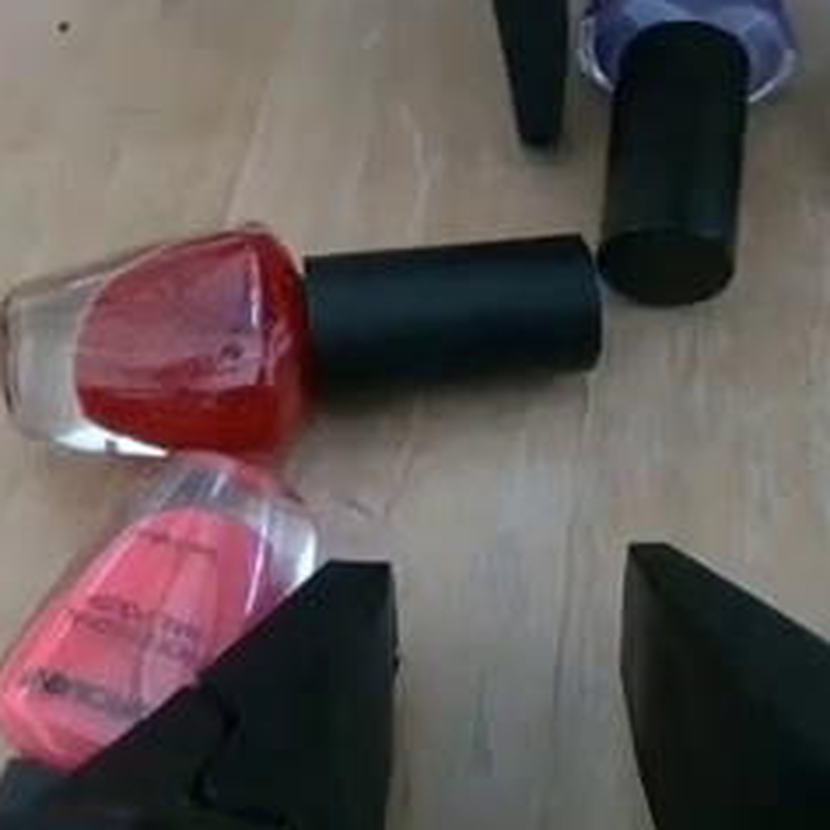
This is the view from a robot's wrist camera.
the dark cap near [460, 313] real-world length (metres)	0.031
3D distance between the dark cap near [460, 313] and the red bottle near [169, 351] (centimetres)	3.1
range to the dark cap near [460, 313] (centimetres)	12.1
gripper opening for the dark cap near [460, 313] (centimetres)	1.5
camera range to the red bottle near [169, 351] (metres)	0.117
